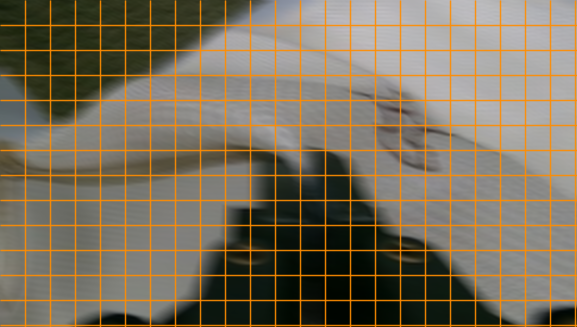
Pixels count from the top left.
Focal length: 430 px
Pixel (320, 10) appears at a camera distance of 35 centimeters.
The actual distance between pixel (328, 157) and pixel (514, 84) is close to 25 centimeters.
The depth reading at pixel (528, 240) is 18 centimeters.
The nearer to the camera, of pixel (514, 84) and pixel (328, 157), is pixel (328, 157).
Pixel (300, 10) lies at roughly 35 centimeters from the camera.
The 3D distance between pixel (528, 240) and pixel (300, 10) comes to 25 centimeters.
